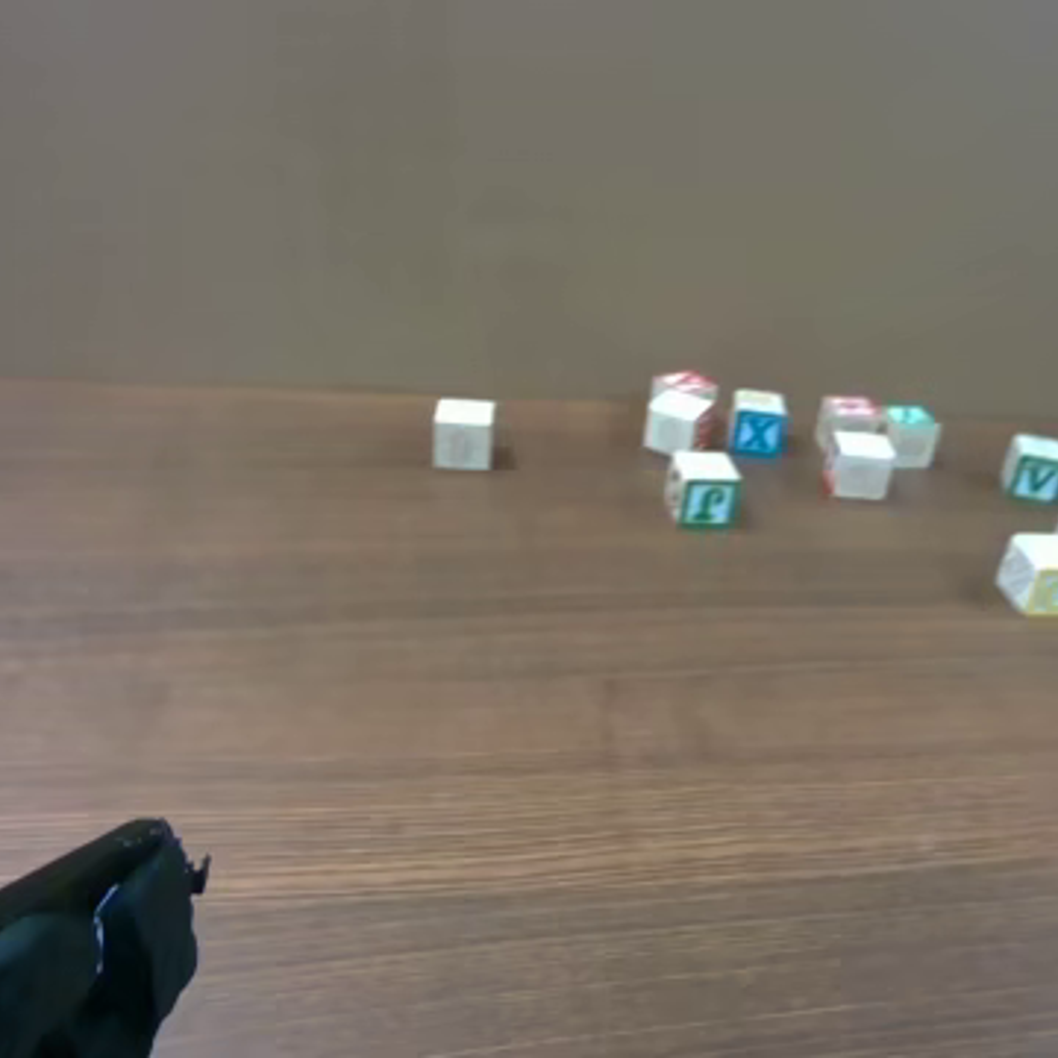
Tell me the width of the cat cube at column 700, row 480 in the real world. In inches, please. -> 1.5 inches
Tell me the distance between the cat cube at column 700, row 480 and the pale cube at column 859, row 465. In inches, please. -> 4.2 inches
Can you tell how far the cat cube at column 700, row 480 is from the camera? In inches, please. -> 19.3 inches
Camera-to-pale cube at column 859, row 465 range? In inches, please. -> 21.4 inches
